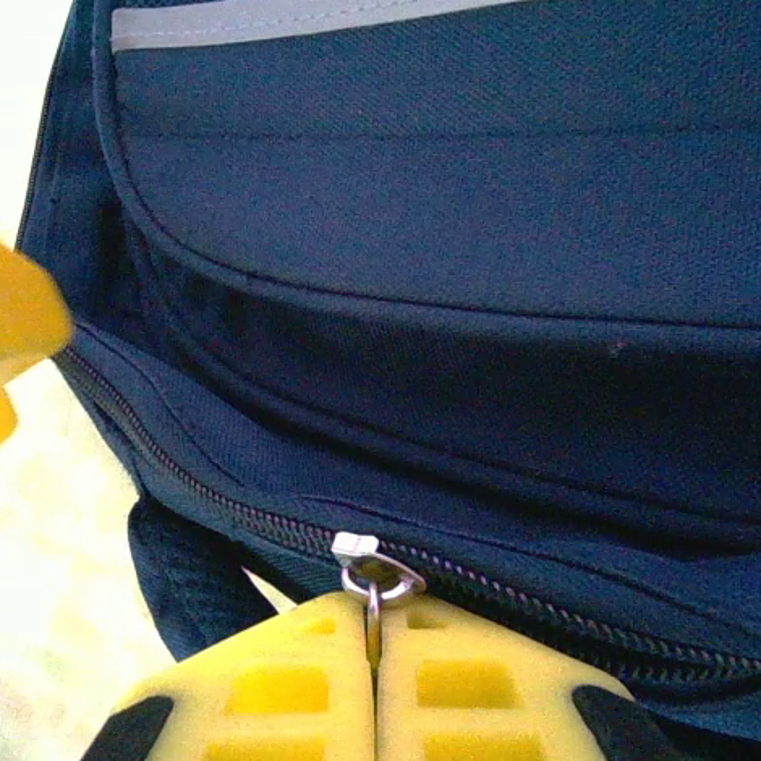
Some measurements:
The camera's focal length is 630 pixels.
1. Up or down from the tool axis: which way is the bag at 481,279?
Up.
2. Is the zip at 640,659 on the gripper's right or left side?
Right.
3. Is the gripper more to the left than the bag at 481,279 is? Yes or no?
Yes.
